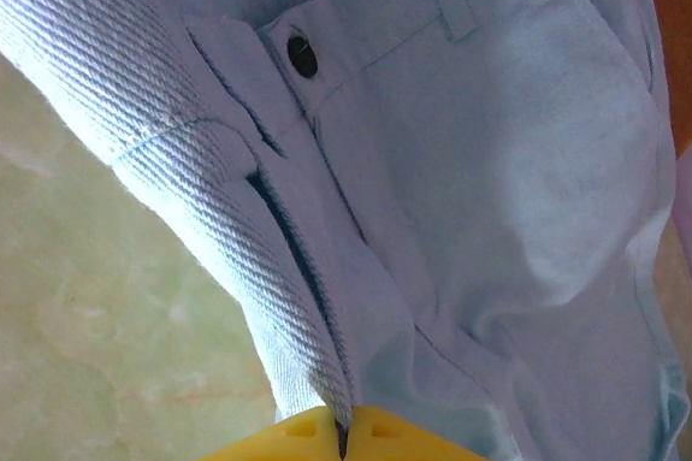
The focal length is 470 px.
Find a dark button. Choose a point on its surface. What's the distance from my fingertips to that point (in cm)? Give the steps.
Where the fingertips would meet: at (343, 403), depth ≈ 9.5 cm
Dark button: at (302, 54), depth ≈ 21.6 cm
Forward = object depth - fingertip depth = 21.6 - 9.5 = 12.1 cm
Right of the fingertips ≈ -1.7 cm
Down from the fingertips ≈ -12.2 cm
Straight-line distance = √(forward² + right² + down²) = √(12.1² + (-1.7)² + (-12.2)²) = 17.3 cm
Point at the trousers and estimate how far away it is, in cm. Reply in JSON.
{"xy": [495, 184], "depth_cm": 26.4}
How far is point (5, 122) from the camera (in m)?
0.176
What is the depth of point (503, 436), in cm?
27.4
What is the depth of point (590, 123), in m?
0.256
